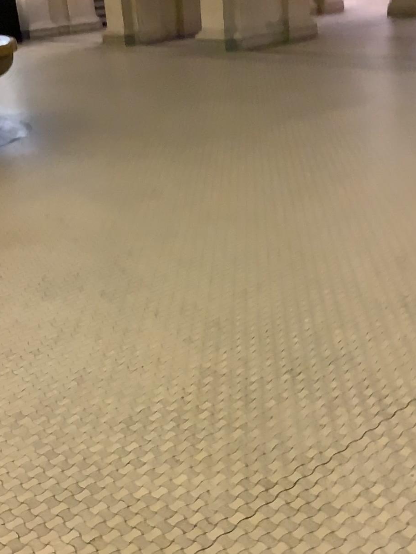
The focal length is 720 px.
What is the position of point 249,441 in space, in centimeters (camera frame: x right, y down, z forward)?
(13, 51, 221)

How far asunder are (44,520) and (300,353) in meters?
1.15

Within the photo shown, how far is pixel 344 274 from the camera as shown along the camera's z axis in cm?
333

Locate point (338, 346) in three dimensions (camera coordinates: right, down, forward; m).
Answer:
(0.49, 0.26, 2.71)

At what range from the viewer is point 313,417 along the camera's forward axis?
2292mm

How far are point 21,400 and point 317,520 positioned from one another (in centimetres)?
116

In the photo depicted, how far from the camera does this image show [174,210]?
438cm

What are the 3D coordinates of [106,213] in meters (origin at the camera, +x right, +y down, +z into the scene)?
(-0.62, -0.38, 4.42)

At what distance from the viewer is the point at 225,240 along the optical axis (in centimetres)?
385

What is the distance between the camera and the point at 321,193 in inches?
176

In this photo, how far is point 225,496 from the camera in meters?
1.99

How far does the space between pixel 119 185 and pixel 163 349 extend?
2.33m

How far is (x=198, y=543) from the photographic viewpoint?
1823 mm

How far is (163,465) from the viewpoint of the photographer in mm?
2132

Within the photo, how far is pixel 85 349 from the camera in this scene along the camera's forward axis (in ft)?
9.32
